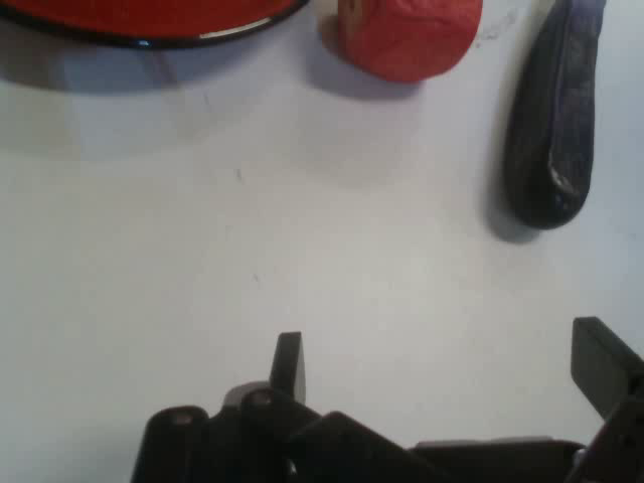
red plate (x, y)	[152, 19]
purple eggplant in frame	yes
